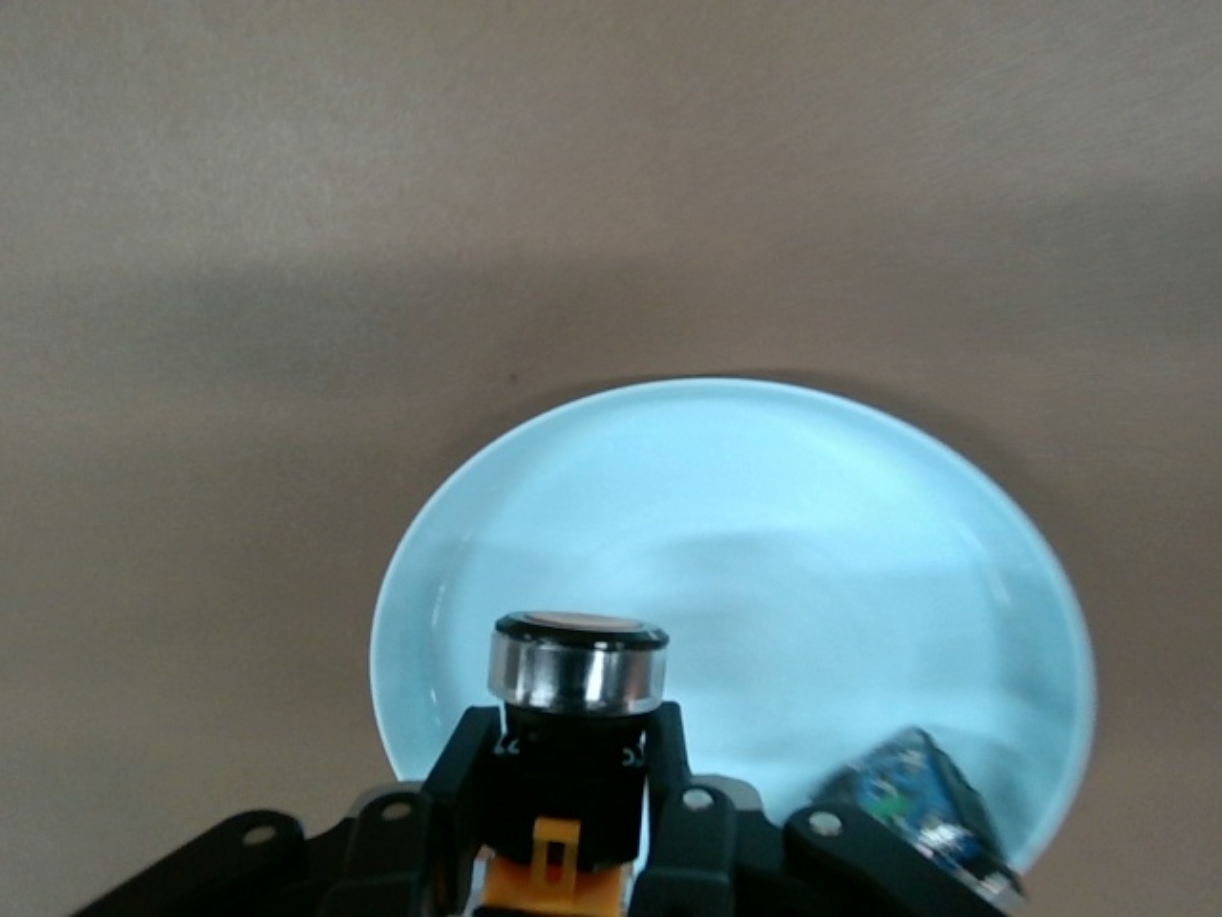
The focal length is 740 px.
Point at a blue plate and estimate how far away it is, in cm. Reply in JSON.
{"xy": [850, 591], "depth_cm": 19.1}
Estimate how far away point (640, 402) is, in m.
0.176
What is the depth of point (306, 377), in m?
0.196
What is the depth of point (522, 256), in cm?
17.8
